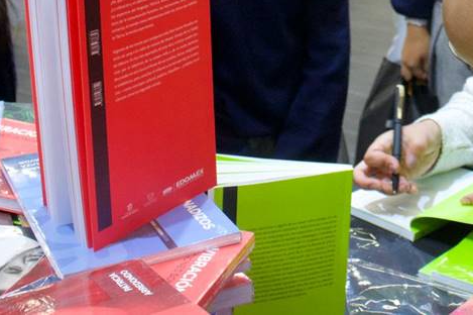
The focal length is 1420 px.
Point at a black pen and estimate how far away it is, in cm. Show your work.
Pixel: (397, 133)
Edges: (394, 193), (400, 84)
Size in the image = √((400 - 394)² + (193 - 84)²) = 109 px
Real size ≈ 10.5 cm
Depth = focal length · real size / size in the image = 1420 · 10.5 / 109 = 136.8 cm
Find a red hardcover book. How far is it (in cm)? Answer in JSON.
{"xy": [121, 75], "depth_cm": 94.4}
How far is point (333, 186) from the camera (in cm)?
106.8
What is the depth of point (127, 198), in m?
0.965
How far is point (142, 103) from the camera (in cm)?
96.3
